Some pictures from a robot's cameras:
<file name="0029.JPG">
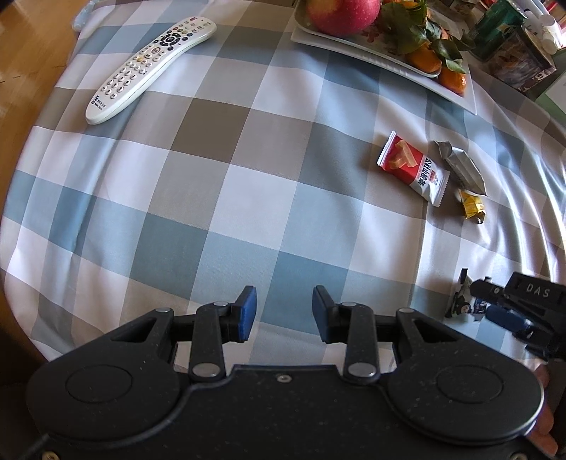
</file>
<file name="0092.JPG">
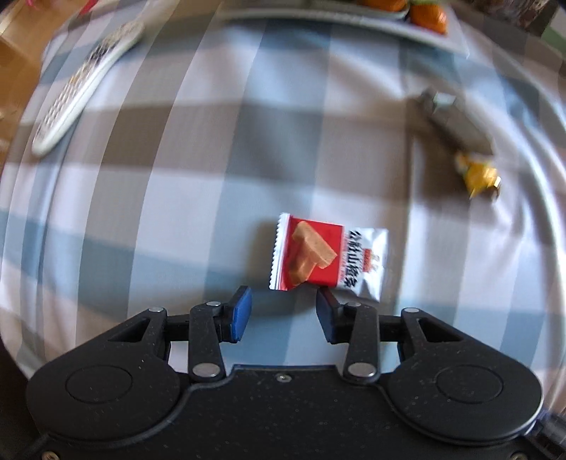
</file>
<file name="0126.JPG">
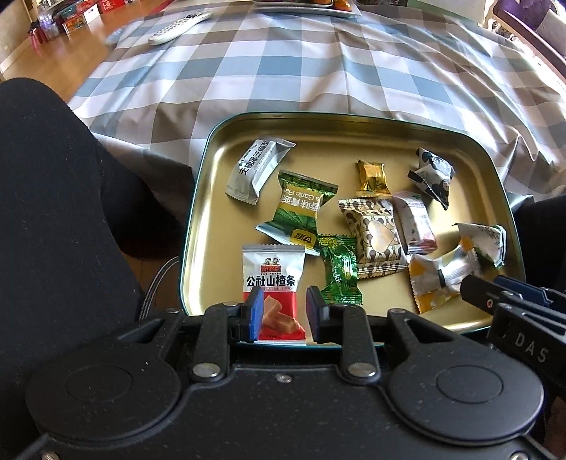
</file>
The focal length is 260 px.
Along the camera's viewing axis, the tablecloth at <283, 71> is 33 cm out.
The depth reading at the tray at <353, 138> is 26 cm.
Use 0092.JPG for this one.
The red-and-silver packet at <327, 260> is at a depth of 15 cm.
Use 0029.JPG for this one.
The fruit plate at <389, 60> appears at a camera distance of 24 cm.
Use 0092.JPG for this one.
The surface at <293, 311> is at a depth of 17 cm.
